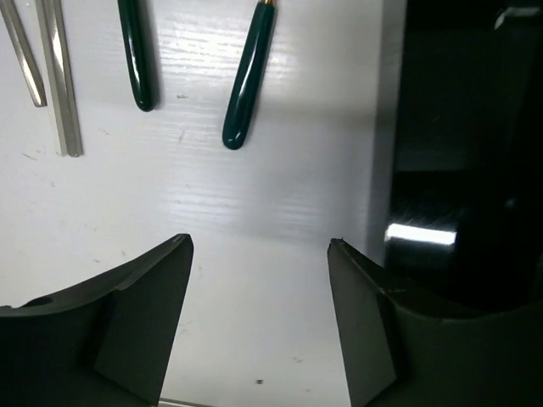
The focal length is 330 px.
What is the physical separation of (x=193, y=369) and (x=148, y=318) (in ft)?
0.812

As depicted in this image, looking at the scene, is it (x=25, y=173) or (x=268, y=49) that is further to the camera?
(x=25, y=173)

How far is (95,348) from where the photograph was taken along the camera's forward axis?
0.070 meters

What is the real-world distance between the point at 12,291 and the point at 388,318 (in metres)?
0.344

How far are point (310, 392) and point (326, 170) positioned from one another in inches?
8.48

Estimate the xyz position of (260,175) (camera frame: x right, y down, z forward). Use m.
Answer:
(-0.008, -0.021, 0.225)

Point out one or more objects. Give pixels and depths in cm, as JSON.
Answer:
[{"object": "white worktop", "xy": [254, 195], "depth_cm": 23.1}]

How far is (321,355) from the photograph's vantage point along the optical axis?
0.287 metres

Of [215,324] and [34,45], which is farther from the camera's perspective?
[215,324]

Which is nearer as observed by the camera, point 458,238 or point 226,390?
point 458,238

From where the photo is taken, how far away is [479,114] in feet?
0.630

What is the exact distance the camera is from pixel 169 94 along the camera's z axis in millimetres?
209

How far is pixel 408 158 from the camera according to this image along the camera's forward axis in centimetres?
20.7

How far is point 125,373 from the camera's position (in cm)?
8.4

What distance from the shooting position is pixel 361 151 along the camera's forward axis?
0.692ft

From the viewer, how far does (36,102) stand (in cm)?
21.6

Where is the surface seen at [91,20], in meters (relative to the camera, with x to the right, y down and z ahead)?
(-0.107, -0.110, 0.196)

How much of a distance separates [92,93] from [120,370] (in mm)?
192
